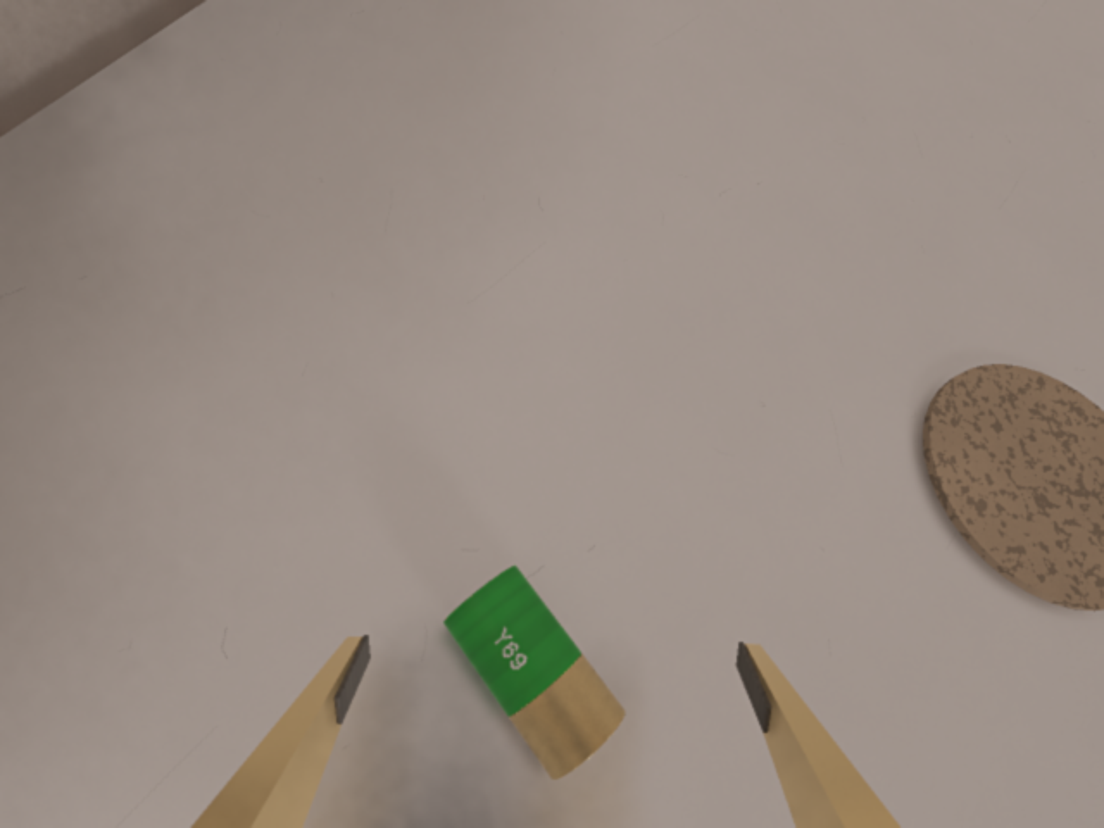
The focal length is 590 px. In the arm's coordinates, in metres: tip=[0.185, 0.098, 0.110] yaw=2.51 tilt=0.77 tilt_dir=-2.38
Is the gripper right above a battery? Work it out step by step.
Battery: pixel (535, 671)
Where the gripper would land if lowered vertically: (538, 656)
Error right in the image ≈ 0.000 m
Error up in the image ≈ -0.003 m
Image right, in the arm's axes = (cos(yaw), sin(yaw)) = (cos(2.51), sin(2.51)) = (-0.807, 0.590)
Image up, in the arm's axes = (-sin(yaw), cos(yaw)) = (-0.590, -0.807)
Move = error right × image right + error up × image up = 0.000 × (-0.807, 0.590) + (-0.003) × (-0.590, -0.807) = (0.002, 0.002) m
New position = tip + move = (0.185, 0.098) + (0.002, 0.002) = (0.187, 0.100) m
Length of the move = √(0.002² + 0.002²) = 0.003 m
Lined up (within 0.02 m)? 0.003 < 0.02, so yes
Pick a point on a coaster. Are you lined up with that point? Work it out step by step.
Coaster: pixel (1023, 478)
Where the gripper would land if lowered vertically: (538, 656)
Error right in the image ≈ 0.193 m
Error up in the image ≈ 0.071 m
Image right, in the arm's axes = (cos(yaw), sin(yaw)) = (cos(2.51), sin(2.51)) = (-0.807, 0.590)
Image up, in the arm's axes = (-sin(yaw), cos(yaw)) = (-0.590, -0.807)
Move = error right × image right + error up × image up = 0.193 × (-0.807, 0.590) + 0.071 × (-0.590, -0.807) = (-0.198, 0.057) m
New position = tip + move = (0.185, 0.098) + (-0.198, 0.057) = (-0.013, 0.155) m
Length of the move = √((-0.198)² + 0.057²) = 0.206 m
Lined up (within 0.02 m)? 0.206 ≥ 0.02, so no
